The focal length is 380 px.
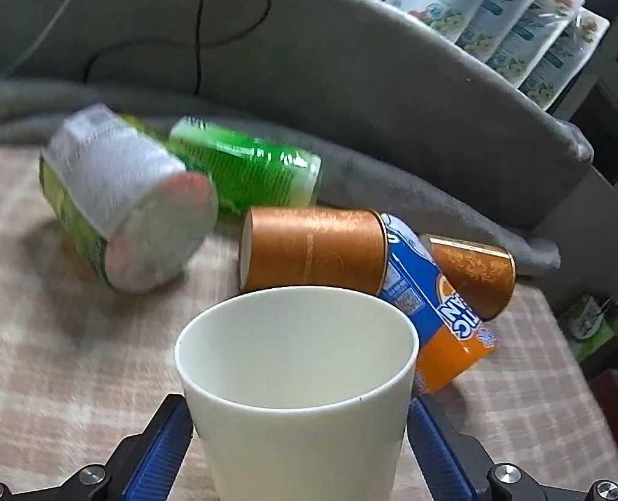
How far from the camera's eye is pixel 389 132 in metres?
0.369

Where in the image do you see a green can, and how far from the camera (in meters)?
(247,165), 0.262 meters

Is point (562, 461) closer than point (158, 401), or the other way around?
point (158, 401)

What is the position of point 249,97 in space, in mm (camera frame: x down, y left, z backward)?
(-144, 53, -327)

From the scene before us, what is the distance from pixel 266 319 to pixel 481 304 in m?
0.227

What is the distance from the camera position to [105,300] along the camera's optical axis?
0.643ft

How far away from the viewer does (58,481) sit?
114 mm

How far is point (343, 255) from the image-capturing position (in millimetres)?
226

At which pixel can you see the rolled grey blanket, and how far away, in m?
[417, 190], 0.376 m

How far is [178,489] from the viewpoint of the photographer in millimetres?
138

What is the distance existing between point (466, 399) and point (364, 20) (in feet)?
1.076

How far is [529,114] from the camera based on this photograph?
36.0cm

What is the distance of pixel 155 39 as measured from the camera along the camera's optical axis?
0.891 feet

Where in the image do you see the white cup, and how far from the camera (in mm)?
(302, 421), 77 mm

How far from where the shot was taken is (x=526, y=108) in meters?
0.355

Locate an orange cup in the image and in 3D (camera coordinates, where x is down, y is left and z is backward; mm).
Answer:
[314,250], at (0, -3, -222)

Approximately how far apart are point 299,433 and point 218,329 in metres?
0.057

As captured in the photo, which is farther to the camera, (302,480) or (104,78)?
(104,78)

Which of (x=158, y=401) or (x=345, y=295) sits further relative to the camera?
(x=158, y=401)

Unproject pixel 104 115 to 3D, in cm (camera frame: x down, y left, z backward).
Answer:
(-8.7, 12.2, -19.4)

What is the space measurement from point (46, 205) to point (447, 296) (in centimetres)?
28.6

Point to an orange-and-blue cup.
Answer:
(436, 317)

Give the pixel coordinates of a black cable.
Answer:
[196, 40]
